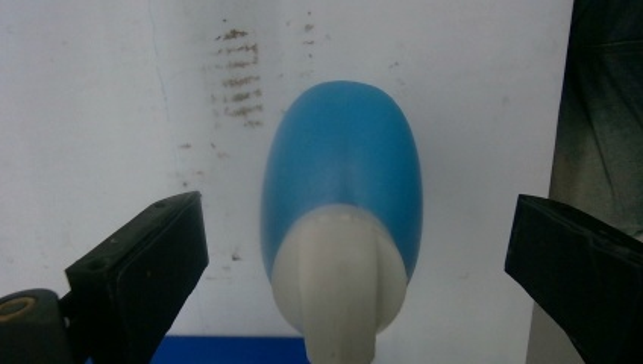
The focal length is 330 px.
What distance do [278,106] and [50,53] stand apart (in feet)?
0.597

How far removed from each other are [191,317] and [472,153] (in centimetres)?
28.4

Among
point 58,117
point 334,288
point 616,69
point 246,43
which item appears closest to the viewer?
point 334,288

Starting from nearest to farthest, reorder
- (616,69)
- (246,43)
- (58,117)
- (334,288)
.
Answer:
(334,288), (246,43), (58,117), (616,69)

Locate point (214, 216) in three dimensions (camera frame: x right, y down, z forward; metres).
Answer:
(-0.091, 0.029, 0.279)

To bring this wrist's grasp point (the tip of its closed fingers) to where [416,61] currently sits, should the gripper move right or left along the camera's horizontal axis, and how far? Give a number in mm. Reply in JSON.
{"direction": "right", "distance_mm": 59}

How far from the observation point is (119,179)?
10.87 inches

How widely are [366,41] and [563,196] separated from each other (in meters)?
0.303

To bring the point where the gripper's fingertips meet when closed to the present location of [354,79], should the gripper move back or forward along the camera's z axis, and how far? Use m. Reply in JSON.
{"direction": "forward", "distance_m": 0.132}

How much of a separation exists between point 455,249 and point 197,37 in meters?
0.264

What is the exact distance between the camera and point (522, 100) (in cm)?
24.3

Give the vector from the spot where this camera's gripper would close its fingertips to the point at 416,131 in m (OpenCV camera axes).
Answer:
(0.063, -0.047, 0.139)

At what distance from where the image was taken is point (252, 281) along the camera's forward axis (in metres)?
0.291

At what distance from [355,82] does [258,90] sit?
2.91 inches

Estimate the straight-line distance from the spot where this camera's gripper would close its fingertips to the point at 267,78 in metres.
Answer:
0.168

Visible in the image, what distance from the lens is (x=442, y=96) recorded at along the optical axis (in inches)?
9.65

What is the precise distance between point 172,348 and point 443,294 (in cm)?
24.6

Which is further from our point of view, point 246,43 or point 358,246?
point 246,43

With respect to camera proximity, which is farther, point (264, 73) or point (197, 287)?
point (197, 287)

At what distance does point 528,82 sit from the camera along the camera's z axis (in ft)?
0.785

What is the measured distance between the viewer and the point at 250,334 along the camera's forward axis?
0.305 metres

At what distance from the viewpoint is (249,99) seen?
253mm

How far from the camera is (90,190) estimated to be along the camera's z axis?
11.03 inches

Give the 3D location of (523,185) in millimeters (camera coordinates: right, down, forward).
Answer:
(159, 3, 258)

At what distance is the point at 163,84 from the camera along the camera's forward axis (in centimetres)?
25.5

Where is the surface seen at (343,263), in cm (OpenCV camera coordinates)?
(0.5, 1.8, 7.3)

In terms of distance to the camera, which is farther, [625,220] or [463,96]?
[625,220]
